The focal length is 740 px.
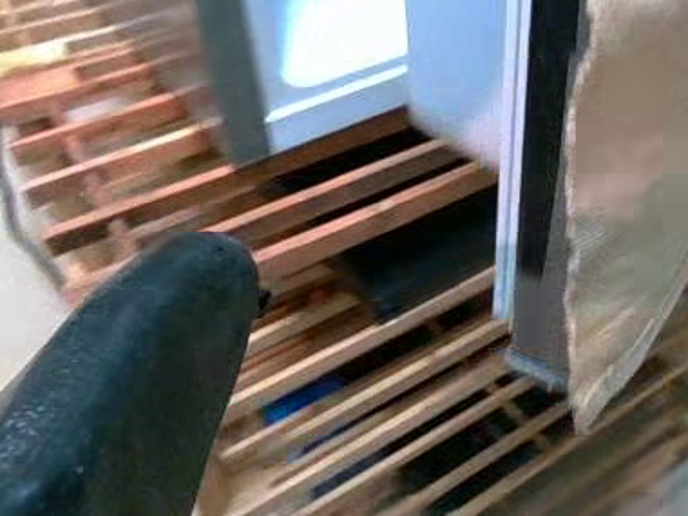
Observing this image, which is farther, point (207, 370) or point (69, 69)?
point (69, 69)

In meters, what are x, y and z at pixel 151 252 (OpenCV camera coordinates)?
(-0.022, -0.001, 0.089)

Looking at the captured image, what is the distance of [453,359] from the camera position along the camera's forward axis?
51.0 cm

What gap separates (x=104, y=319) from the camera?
2.91 inches

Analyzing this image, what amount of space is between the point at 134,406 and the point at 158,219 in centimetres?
32.6

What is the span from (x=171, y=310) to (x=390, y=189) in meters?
0.315

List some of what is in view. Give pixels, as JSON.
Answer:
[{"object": "beige cloth", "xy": [667, 42]}]

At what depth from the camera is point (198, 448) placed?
86mm

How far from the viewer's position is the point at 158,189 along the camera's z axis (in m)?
0.383

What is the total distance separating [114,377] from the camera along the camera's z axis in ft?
0.226

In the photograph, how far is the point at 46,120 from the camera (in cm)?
46.6

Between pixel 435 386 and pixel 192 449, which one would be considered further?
pixel 435 386

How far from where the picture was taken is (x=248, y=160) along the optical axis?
38.3 cm

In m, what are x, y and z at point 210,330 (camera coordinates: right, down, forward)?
(-0.015, 0.008, 0.089)

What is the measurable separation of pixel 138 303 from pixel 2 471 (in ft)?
0.068

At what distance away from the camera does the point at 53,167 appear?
1.448 ft

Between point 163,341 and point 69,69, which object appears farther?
point 69,69

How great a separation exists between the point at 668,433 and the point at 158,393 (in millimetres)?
952
